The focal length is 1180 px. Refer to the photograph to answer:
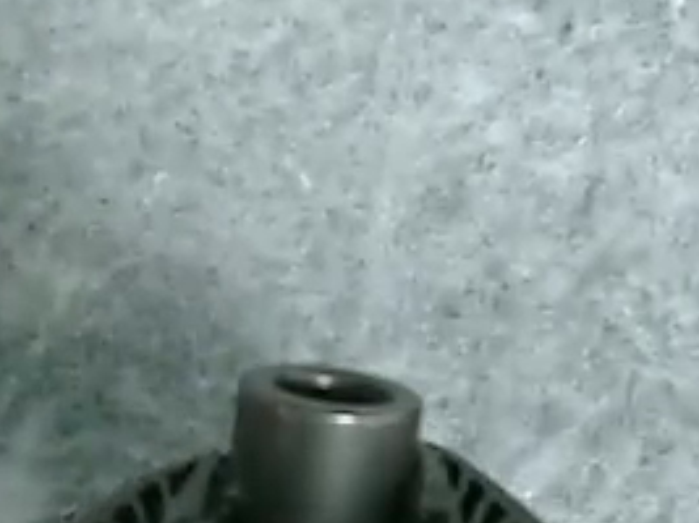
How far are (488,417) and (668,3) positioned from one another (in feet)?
0.266

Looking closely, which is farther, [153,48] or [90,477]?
[153,48]

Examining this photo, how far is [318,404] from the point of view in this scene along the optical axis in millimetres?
117

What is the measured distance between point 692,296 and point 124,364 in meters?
0.089

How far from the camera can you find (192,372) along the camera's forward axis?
0.184 meters

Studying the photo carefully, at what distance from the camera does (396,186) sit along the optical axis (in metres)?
0.194

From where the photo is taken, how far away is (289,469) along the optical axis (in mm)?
115

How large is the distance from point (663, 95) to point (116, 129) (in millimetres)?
93

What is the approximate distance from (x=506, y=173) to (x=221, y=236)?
0.157 ft

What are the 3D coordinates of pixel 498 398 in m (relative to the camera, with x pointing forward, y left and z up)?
(0.179, -0.023, -0.021)

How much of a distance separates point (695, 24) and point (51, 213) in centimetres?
11.4

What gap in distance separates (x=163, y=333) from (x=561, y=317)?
2.47 inches

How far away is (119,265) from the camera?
0.192 meters

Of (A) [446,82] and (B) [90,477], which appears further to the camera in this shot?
(A) [446,82]

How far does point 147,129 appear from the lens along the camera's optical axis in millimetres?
202

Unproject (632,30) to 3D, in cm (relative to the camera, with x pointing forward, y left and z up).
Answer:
(20.3, -4.9, 4.0)

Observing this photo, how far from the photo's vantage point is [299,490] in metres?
0.115

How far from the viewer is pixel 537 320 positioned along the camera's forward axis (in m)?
0.184

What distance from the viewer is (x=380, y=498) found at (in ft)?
0.386

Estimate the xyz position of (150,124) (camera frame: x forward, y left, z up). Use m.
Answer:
(0.203, 0.034, 0.024)
